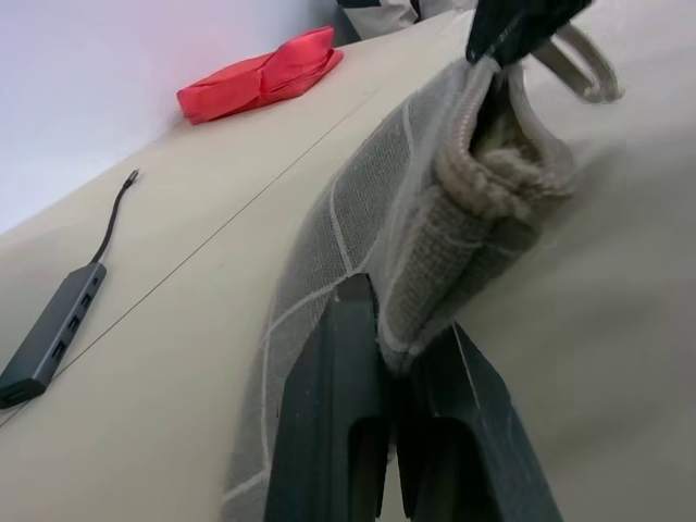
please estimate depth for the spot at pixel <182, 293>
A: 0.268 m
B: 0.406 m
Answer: A: 0.268 m
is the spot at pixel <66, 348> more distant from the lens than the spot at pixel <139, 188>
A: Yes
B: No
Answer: B: No
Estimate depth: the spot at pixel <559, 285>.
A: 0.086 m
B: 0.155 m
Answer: B: 0.155 m
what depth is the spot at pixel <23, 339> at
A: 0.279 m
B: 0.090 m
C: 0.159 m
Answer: A: 0.279 m
